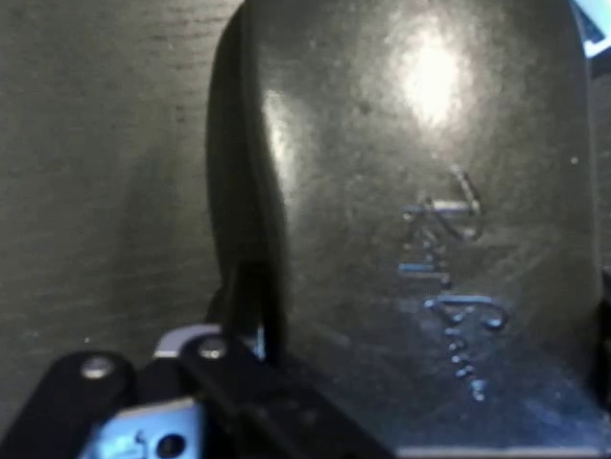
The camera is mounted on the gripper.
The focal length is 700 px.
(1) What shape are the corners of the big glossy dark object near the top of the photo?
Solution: Rounded
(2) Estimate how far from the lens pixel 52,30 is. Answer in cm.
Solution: 16.9
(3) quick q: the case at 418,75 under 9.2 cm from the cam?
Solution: No.
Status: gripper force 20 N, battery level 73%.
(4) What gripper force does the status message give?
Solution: The gripper force is 20 N.
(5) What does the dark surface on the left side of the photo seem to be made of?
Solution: It seems to be made of dark wood or a wood-grain material.
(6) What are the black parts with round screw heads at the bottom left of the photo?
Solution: They look like parts of the gripper holding or reaching for the object.
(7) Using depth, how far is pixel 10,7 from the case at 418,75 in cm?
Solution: 10.0
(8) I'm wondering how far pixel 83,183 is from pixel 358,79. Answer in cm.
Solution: 7.3
